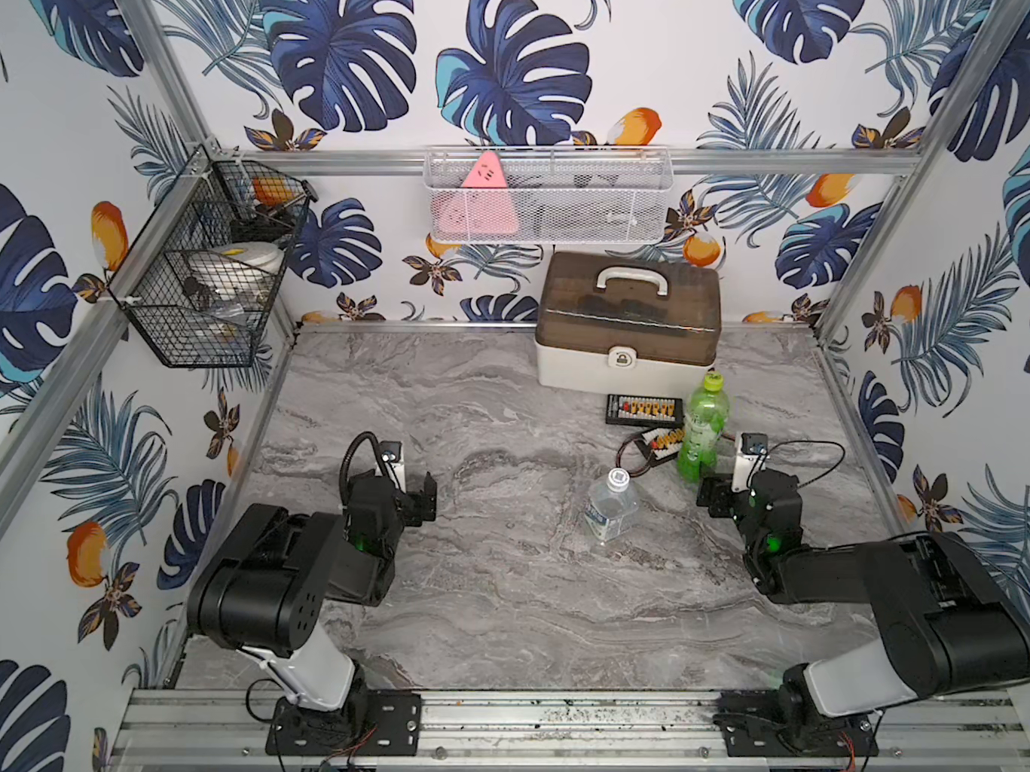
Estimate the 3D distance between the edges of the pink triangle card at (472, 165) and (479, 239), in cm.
11.5
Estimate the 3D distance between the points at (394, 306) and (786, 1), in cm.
88.4
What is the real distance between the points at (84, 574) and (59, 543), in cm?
5.8
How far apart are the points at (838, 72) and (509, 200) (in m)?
0.54
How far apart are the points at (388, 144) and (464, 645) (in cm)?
80.6
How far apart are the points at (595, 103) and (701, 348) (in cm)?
44.3
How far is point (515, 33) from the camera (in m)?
0.82
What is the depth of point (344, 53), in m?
0.83
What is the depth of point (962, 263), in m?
0.88
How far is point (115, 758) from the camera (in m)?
0.74
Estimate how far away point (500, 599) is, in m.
0.87
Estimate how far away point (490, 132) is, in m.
0.94
